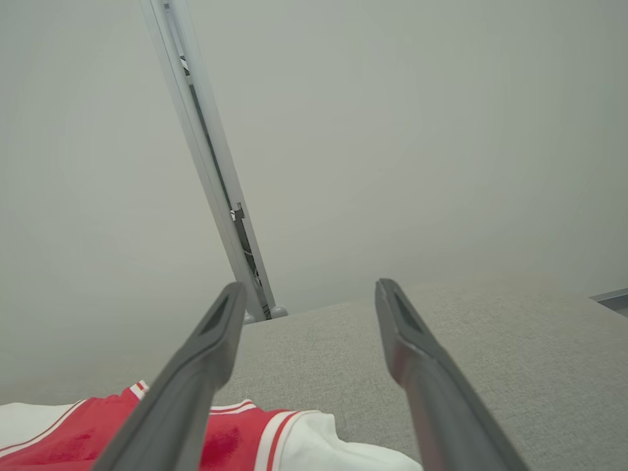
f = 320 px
Prompt: Looking at this photo, what's the depth of the spot at (139, 53) (cm)? A rough figure will do. Format: JSON
Response: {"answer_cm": 59}

Prompt: Q: distance between the spot at (14, 27) and the spot at (383, 255) (cm)? A rough figure will do. Format: JSON
Response: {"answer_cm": 82}

Prompt: Please verify whether the lens is less than 30 centimeters from the spot at (426, 159). Format: JSON
Response: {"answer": false}

Prompt: How far is the spot at (189, 235) from where the picture was taken (cm)? A rough figure will do. Format: JSON
Response: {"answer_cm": 68}

Prompt: how far the spot at (139, 53) from the spot at (185, 218)
(in cm) A rough figure will do. Format: JSON
Response: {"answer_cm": 31}

